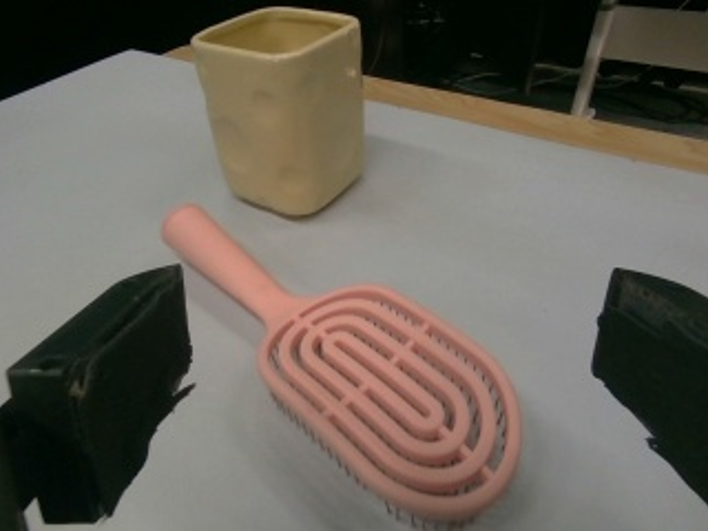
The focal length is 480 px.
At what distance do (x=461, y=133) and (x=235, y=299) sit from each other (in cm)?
24.3

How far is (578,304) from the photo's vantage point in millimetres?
260

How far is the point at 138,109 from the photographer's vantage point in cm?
47.5

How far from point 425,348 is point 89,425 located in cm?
15.5

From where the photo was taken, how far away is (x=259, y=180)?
0.310 m

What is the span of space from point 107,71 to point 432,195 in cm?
45.0

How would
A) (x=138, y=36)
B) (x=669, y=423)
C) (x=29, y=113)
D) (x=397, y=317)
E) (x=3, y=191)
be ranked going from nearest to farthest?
(x=669, y=423) < (x=397, y=317) < (x=3, y=191) < (x=29, y=113) < (x=138, y=36)

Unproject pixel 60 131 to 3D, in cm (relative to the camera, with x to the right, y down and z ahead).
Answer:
(-27.8, -12.7, 44.7)

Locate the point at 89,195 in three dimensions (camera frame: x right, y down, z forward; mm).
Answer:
(-203, -54, 363)

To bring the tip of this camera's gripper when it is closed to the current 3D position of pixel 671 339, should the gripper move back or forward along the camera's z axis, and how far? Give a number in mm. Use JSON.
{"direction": "back", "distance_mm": 38}

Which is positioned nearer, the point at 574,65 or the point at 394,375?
the point at 394,375

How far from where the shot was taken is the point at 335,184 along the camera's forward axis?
32.4 centimetres

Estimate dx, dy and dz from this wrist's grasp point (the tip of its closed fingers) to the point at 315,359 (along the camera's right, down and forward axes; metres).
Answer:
(-0.023, 0.034, 0.092)

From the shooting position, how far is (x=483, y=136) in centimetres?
40.2

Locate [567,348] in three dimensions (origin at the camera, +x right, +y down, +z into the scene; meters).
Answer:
(0.105, 0.041, 0.240)

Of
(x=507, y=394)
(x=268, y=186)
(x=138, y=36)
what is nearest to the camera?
(x=507, y=394)

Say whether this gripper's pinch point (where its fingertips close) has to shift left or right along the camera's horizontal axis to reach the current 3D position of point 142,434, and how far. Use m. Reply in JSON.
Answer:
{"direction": "left", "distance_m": 0.039}

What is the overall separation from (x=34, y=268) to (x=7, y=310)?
1.42 inches

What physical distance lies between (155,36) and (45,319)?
785mm

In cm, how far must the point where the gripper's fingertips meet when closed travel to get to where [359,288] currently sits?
11.8

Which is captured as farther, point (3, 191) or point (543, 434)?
point (3, 191)

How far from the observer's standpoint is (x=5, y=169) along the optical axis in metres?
0.400

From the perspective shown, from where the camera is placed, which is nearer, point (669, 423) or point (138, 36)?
point (669, 423)

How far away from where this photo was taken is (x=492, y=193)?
0.340 metres

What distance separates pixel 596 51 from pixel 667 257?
147.6cm

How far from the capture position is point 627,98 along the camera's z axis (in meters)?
1.807

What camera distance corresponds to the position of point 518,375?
230mm
